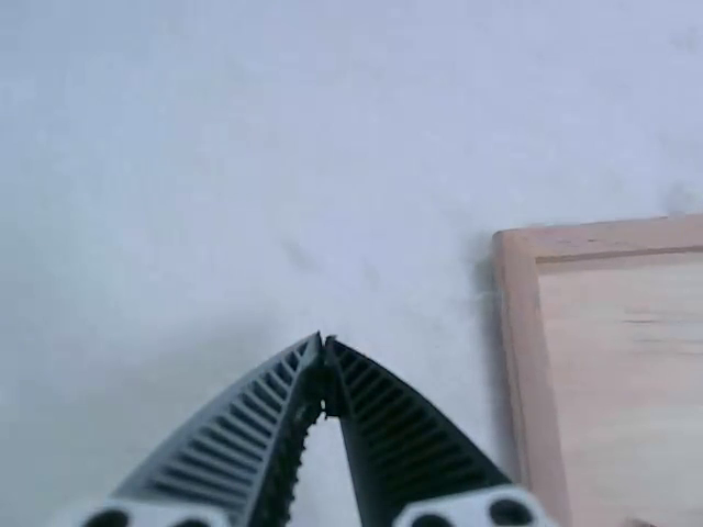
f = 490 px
The photo places the spot at pixel 145,188 at a depth of 7 inches.
The camera sees the spot at pixel 529,188 at a depth of 7 inches.
Along the camera's viewing axis, the spot at pixel 364,306 is 6 inches out.
Seen from the camera, the spot at pixel 280,193 lies at a depth of 7 inches.
The estimated depth of the spot at pixel 685,107 from the camera is 7 inches.
From the look of it, the spot at pixel 370,90 is 7 inches from the camera.
